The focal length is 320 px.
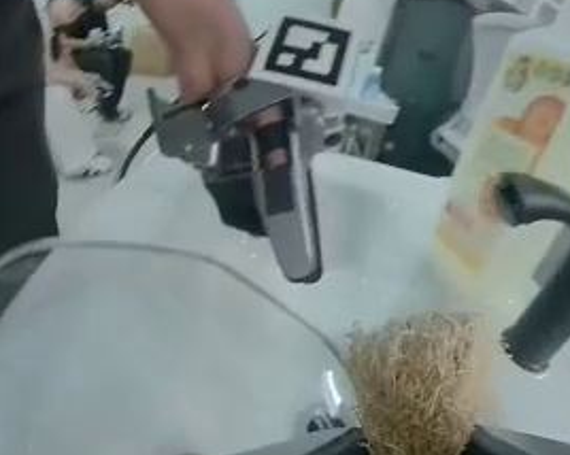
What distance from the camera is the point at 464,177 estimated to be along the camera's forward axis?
252mm

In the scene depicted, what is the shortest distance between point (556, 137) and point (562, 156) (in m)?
0.02

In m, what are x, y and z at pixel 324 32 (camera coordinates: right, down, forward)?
(0.019, -0.136, 0.216)

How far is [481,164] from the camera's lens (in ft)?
0.76

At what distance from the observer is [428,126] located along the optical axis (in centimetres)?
136.5

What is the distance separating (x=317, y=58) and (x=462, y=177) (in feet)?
0.51

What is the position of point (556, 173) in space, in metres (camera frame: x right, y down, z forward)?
(0.178, -0.044, 0.166)

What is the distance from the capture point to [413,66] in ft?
4.44

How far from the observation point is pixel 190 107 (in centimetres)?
24.5

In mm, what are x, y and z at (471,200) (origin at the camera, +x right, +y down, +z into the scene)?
(155, -27, 244)

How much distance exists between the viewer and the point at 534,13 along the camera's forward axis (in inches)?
71.16

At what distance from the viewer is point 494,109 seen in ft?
0.72

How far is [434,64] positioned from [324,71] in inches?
54.01

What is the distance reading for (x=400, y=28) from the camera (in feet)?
4.54

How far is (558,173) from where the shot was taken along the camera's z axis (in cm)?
16.4
